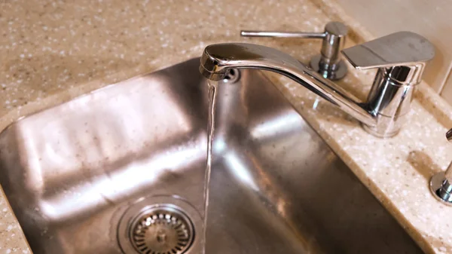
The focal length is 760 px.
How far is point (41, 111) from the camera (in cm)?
97.7
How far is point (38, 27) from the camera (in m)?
1.067
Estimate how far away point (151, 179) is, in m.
1.096
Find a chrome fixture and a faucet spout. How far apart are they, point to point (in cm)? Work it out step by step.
Chrome fixture: pixel (369, 54), depth ≈ 86.3 cm
Faucet spout: pixel (284, 67), depth ≈ 84.1 cm
Gap in the image plane ≈ 10.0 cm
Depth gap = 86.3 - 84.1 = 2.2 cm
Straight-line distance = √(gap in the image plane² + depth gap²) = √(10.0² + 2.2²) = 10.2 cm
